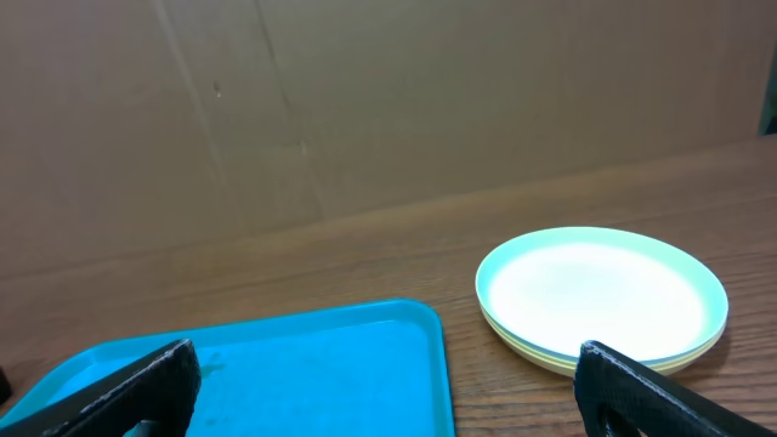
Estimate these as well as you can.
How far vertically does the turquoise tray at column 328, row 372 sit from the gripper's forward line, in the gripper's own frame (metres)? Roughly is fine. 0.19 meters down
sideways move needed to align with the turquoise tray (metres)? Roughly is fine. 0.05 meters left
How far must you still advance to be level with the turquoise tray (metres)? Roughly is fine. 0.18 meters
